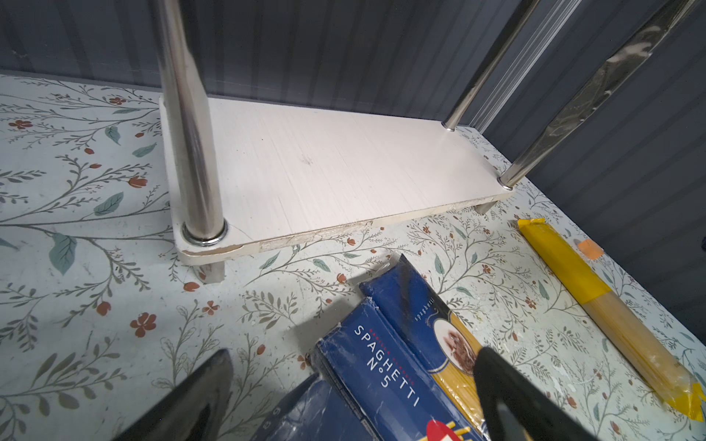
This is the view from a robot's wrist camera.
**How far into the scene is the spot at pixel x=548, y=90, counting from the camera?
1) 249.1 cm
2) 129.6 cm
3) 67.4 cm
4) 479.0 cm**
3

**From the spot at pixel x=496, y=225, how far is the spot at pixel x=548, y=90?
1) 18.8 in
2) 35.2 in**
1

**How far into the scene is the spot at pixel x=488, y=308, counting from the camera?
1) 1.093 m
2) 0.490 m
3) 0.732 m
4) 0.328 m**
4

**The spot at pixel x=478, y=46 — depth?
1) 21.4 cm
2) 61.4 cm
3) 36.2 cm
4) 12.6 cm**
2

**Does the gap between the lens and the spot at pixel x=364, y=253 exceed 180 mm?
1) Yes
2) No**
1

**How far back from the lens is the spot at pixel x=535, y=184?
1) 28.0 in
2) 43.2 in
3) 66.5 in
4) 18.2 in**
1

